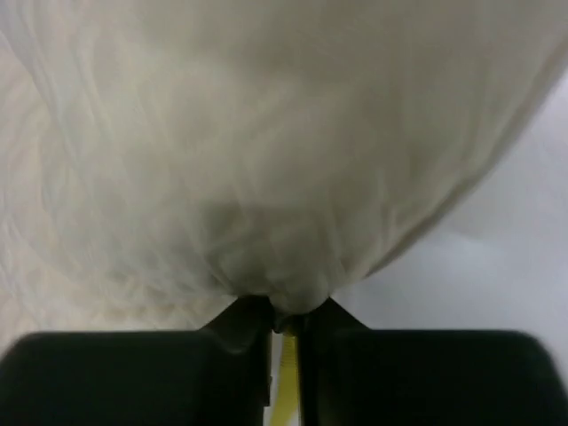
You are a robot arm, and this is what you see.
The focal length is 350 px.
Prompt: For this image, determine the depth of the pillow seen at (266, 160). Measure in mm.
Response: About 133 millimetres.

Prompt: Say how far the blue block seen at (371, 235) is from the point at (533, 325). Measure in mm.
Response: Not in the image.

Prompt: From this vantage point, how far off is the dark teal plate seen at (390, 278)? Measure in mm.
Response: Not found.

Prompt: From where this photo was taken, how far away is the point at (496, 69)? Measure in mm.
Response: About 112 millimetres.

